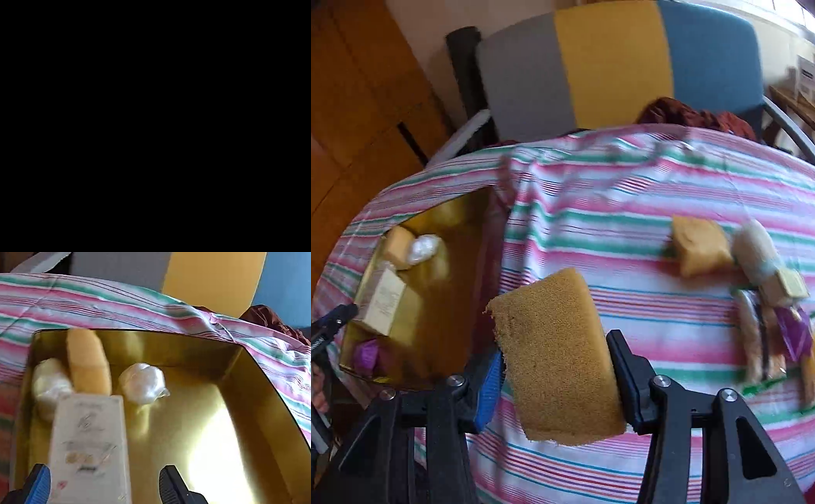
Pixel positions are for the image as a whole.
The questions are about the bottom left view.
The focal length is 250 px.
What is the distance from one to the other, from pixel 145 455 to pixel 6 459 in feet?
0.406

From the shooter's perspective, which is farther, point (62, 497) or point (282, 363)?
point (282, 363)

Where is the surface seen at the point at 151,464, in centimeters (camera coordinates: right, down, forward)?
(-0.2, 7.7, 20.9)

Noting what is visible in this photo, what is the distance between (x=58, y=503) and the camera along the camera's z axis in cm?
11.3

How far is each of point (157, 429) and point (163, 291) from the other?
2.584ft

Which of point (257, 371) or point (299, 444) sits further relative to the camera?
point (257, 371)

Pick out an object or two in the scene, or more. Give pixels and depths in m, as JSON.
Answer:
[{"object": "white box", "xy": [91, 456], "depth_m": 0.143}, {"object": "yellow sponge", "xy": [88, 365], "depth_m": 0.211}]

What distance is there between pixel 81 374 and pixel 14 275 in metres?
0.367

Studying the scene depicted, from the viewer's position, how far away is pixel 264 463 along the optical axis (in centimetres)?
24.9

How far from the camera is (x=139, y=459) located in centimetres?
20.9

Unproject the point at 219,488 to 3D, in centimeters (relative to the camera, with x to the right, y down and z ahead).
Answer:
(6.4, 10.2, 21.0)

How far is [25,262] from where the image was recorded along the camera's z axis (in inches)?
22.07

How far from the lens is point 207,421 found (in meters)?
0.270

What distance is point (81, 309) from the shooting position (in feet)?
1.237

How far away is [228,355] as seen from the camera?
330mm

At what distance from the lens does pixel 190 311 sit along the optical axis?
1.453 feet

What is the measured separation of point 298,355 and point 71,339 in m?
0.487

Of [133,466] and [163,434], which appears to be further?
[163,434]
